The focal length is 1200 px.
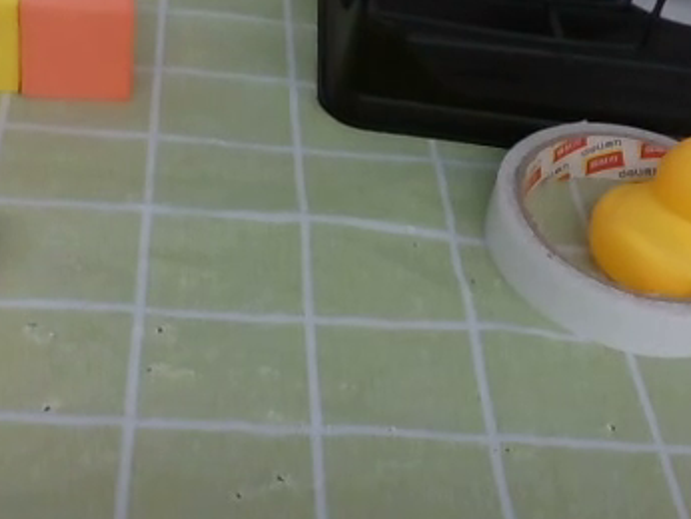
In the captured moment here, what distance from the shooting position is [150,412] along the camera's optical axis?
33.2cm

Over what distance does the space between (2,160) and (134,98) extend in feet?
0.194

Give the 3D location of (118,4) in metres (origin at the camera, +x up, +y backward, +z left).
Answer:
(0.087, -0.414, 0.078)

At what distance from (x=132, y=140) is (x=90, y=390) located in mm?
118

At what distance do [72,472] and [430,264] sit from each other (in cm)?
14.0

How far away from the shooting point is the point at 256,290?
14.77 inches

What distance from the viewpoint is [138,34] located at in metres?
0.474

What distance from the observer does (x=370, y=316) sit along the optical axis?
0.374 m

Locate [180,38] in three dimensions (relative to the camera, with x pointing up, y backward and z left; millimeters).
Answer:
(87, -476, 65)

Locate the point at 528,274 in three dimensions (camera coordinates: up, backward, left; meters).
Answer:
(-0.005, -0.387, -0.059)

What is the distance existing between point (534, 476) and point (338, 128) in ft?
0.542

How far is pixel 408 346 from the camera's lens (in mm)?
367

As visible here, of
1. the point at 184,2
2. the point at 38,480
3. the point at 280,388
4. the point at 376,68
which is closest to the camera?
the point at 38,480

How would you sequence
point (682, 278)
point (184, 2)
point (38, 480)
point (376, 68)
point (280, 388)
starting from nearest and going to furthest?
point (38, 480)
point (280, 388)
point (682, 278)
point (376, 68)
point (184, 2)

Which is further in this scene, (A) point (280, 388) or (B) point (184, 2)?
(B) point (184, 2)

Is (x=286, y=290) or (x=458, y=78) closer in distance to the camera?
(x=286, y=290)

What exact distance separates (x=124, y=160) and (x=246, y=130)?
0.048 metres

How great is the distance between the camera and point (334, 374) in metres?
0.354

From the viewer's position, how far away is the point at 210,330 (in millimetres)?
359

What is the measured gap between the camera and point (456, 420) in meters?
0.348

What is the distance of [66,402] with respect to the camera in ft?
1.082

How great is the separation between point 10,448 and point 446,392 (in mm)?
123
